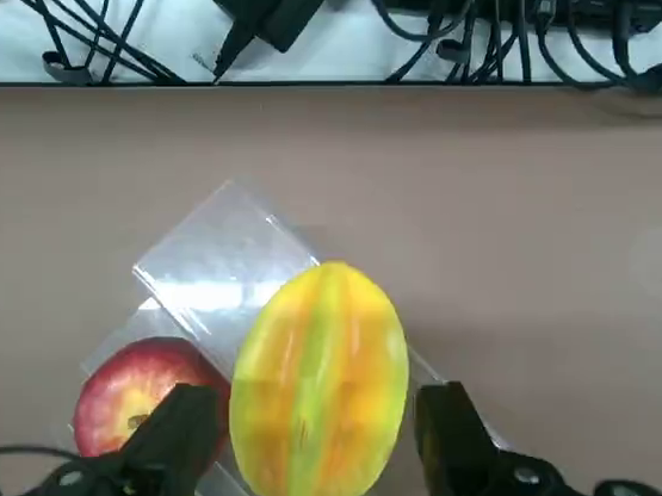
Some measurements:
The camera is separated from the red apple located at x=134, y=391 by 22.9 cm.
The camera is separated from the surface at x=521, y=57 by 40.0 cm.
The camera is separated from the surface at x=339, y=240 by 39.3 cm.
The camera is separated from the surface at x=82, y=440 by 22.8 cm.
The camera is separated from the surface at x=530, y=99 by 40.4 cm.
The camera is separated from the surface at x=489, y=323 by 37.9 cm.
